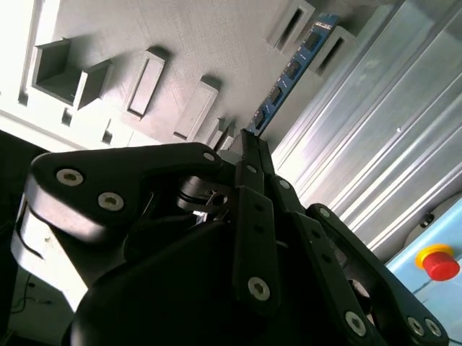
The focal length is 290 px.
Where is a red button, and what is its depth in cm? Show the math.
Pixel: (442, 267)
Edge pixels: (433, 253), (449, 279)
Size in the image = √((449 - 433)² + (279 - 253)²) = 31 px
Physical size ≈ 2.8 cm
Distance = focal length · physical size / size in the image = 290 · 2.8 / 31 = 26.2 cm
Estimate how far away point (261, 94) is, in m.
0.244
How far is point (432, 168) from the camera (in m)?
0.282
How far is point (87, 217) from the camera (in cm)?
6.8
